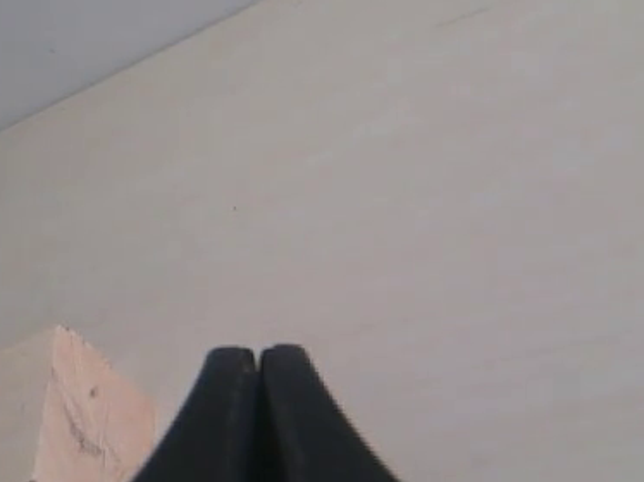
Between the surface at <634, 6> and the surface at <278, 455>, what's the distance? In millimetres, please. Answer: That's roughly 419 mm.
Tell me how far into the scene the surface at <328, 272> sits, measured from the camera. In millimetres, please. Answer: It's 434 mm away.
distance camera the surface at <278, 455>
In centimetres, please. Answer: Roughly 9.1 cm.
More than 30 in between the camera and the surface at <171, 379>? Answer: No
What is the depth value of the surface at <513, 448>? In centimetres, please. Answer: Estimated at 33.3 cm.
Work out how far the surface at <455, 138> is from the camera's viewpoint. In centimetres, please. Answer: The camera is 45.0 cm from the surface at <455, 138>.
